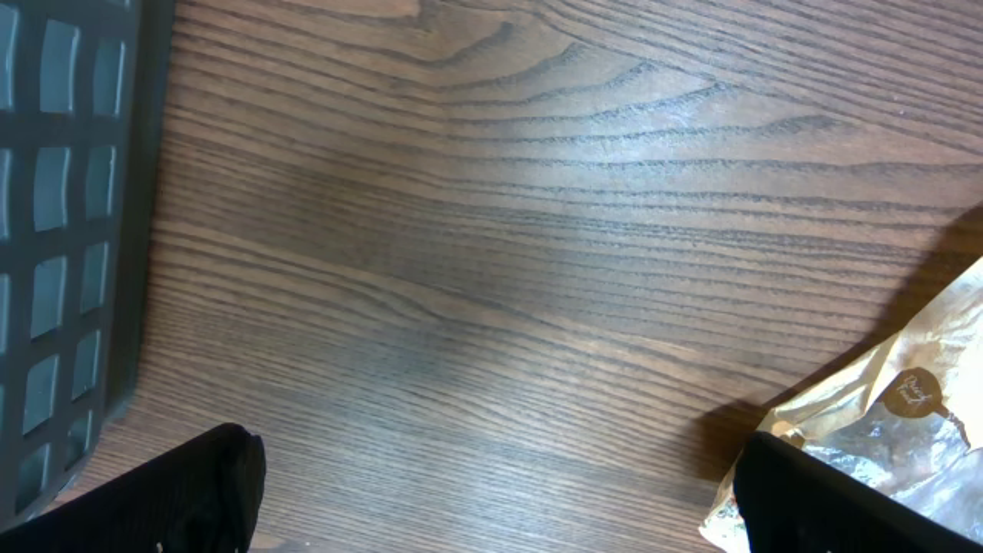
forward reach from the jaw tips to the grey basket at column 62, row 231: 8.1 cm
lateral correction for the grey basket at column 62, row 231: 14.1 cm to the left
